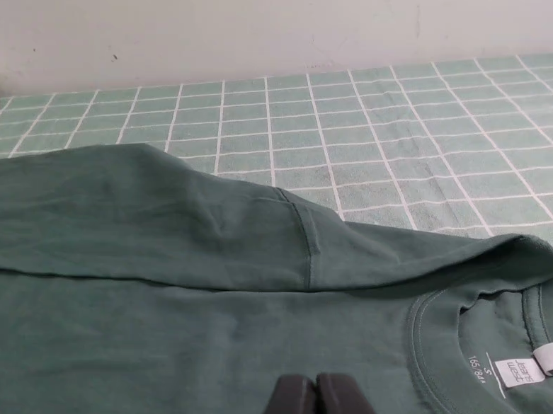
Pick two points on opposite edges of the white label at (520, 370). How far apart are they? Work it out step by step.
Physical span ≈ 2.0 cm
Opposite edges: (500, 375), (538, 367)
Apparent span = sqrt((538 - 500)^2 + (375 - 367)^2) = 39 px
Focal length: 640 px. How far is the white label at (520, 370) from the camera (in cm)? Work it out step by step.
Distance from the camera = focal length * physical span / apparent span = 640 * 2.0 / 39 = 32.8 cm
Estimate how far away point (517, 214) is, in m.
0.458
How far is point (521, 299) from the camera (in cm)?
37.4
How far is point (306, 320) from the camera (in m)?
0.370
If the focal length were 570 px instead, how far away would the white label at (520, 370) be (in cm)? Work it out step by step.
Distance from the camera = focal length * physical span / apparent span = 570 * 2.0 / 39 = 29.2 cm
